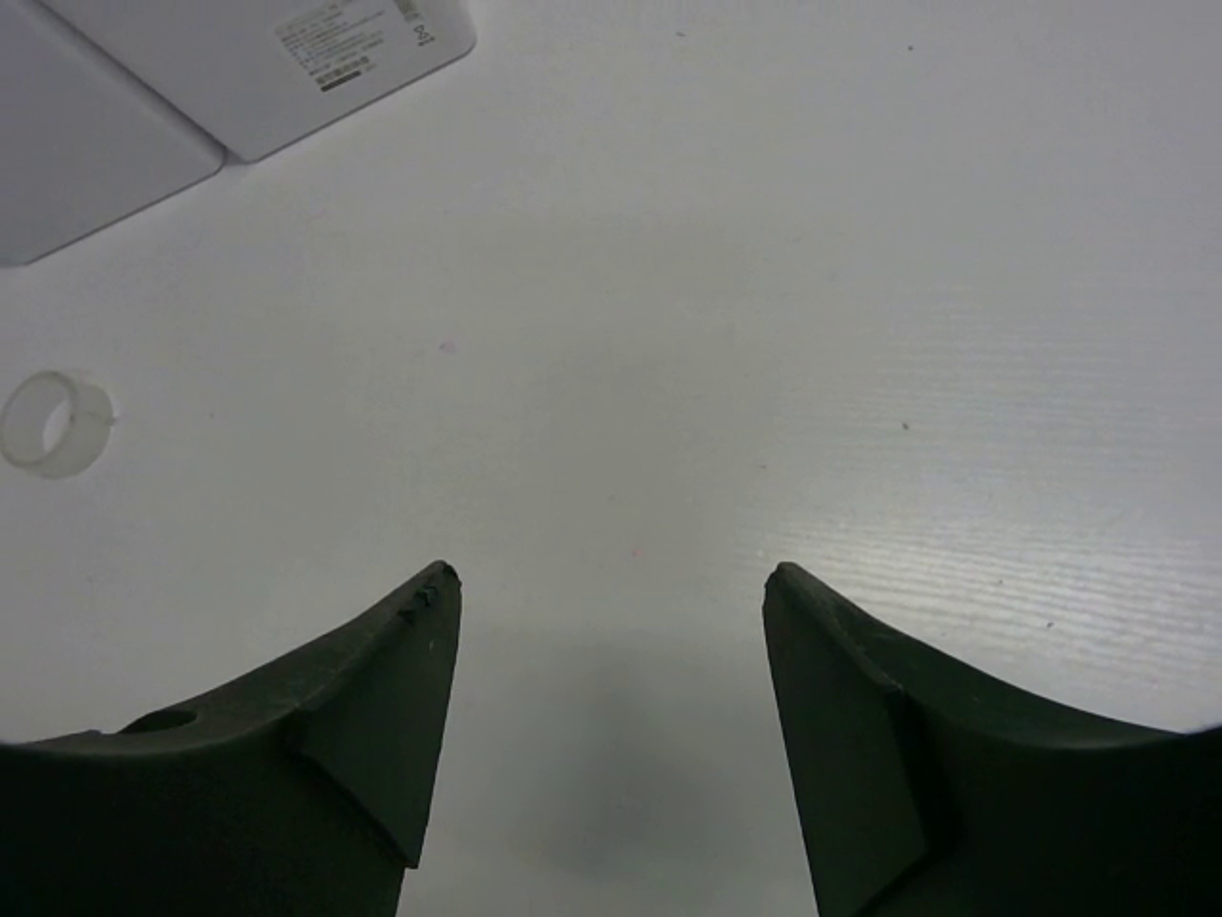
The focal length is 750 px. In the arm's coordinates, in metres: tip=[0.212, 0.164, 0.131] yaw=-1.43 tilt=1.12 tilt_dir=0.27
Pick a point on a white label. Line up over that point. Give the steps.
White label: pixel (337, 42)
Going straight down, the gripper lands at: (712, 621)
Error right in the image ≈ -0.158 m
Error up in the image ≈ 0.264 m
Image right, in the arm's axes = (cos(yaw), sin(yaw)) = (cos(-1.43), sin(-1.43)) = (0.140, -0.990)
Image up, in the arm's axes = (-sin(yaw), cos(yaw)) = (0.990, 0.140)
Move = error right * image right + error up * image up = -0.158 * (0.140, -0.990) + 0.264 * (0.990, 0.140) = (0.239, 0.193) m
Goal = tip + move = (0.212, 0.164) + (0.239, 0.193) = (0.451, 0.357) m
Distance to move = sqrt(0.239^2 + 0.193^2) = 0.307 m
Already lined up (within 0.02 m)? 0.307 >= 0.02, so no
